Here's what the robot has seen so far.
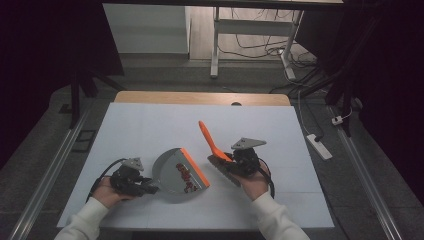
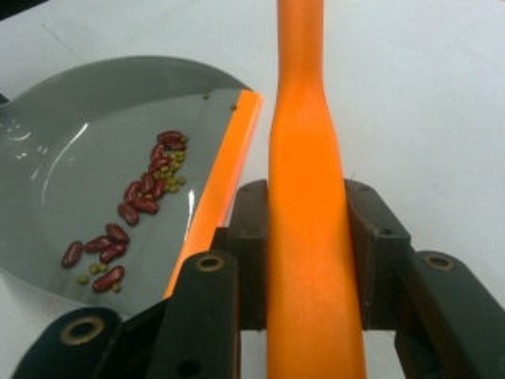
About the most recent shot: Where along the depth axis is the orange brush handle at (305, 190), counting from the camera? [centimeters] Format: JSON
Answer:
{"value_cm": 9.3}
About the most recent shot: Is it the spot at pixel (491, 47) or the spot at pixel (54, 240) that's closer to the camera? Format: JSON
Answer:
{"value": "spot at pixel (54, 240)"}
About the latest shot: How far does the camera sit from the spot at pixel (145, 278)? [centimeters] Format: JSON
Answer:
{"value_cm": 19.2}
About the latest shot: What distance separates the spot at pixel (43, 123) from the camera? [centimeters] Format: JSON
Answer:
{"value_cm": 24.3}
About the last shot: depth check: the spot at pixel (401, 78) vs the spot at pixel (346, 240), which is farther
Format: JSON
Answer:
{"value": "spot at pixel (401, 78)"}
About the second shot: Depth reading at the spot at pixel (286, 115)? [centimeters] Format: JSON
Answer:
{"value_cm": 11.5}
